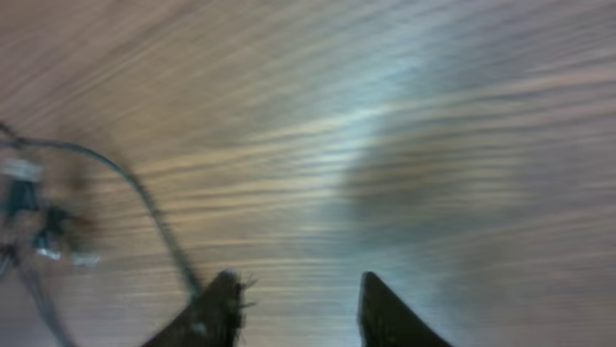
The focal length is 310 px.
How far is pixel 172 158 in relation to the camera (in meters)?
0.234

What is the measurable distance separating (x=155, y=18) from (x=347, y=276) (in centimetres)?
22.6

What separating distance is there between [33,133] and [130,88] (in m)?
0.113

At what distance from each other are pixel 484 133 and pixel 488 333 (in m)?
0.123

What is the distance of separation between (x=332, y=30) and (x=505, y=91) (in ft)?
0.343

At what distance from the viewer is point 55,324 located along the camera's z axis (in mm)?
296

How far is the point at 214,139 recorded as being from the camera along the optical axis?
8.76 inches

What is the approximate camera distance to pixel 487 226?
183 millimetres

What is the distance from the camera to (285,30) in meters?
0.198

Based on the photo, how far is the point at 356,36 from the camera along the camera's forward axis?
187mm

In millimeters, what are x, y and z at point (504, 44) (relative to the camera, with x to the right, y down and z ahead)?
(108, -69, 168)

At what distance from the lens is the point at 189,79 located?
221mm

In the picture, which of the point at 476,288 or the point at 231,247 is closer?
the point at 476,288

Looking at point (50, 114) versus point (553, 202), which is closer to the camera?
point (553, 202)

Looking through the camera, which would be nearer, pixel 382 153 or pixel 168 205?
pixel 382 153

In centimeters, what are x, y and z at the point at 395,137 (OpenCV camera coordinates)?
(5.5, -2.1, 19.0)

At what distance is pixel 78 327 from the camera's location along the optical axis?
0.947 feet
